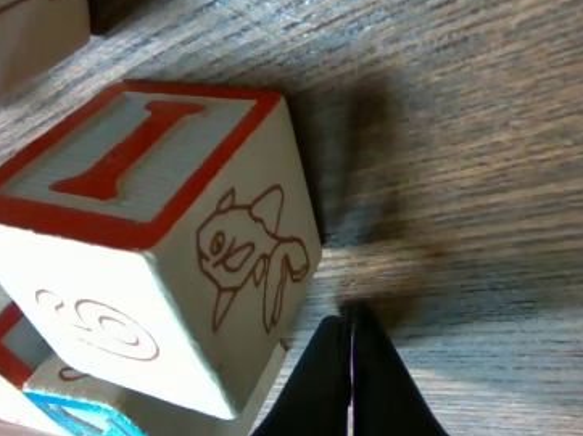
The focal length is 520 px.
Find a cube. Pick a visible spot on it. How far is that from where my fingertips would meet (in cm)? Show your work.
Where the fingertips would meet: at (351, 340), depth: about 9.5 cm
Cube: at (137, 227), depth: about 5.1 cm
Forward = object depth - fingertip depth = 5.1 - 9.5 = -4.4 cm
Right of the fingertips: about -2.1 cm
Down from the fingertips: about -2.7 cm
Total distance = sqrt(forward^2 + right^2 + down^2) = sqrt((-4.4)^2 + (-2.1)^2 + (-2.7)^2) = 5.6 cm
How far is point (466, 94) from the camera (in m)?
0.06
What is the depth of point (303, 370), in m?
0.07
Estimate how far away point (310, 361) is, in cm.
7.3
